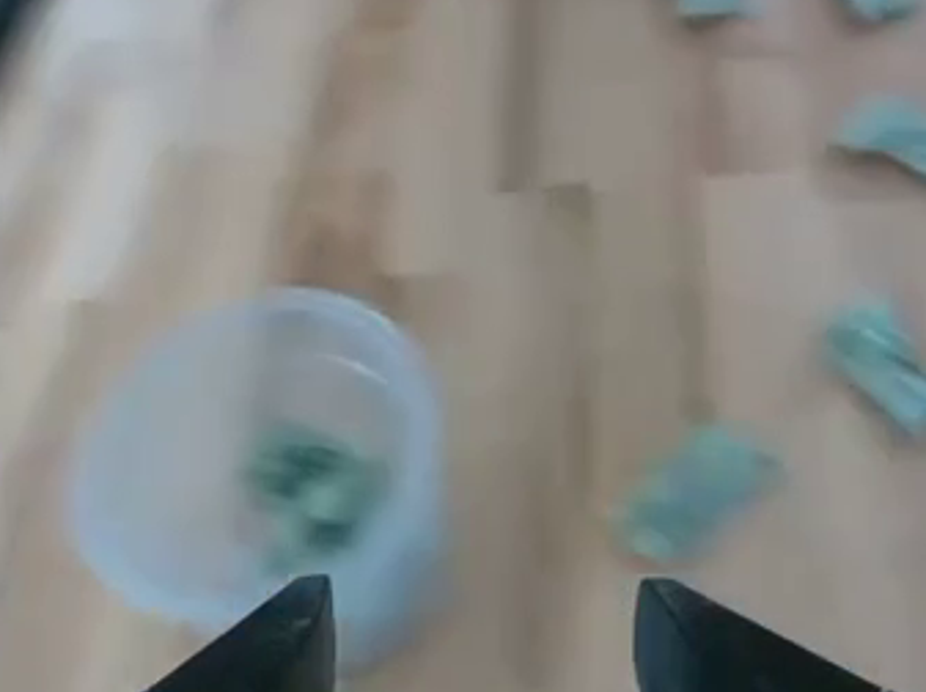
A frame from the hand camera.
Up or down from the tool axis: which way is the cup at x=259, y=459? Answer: It's down.
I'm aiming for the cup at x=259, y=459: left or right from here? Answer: Left!
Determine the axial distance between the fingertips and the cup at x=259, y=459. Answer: Estimated 7.6 in.
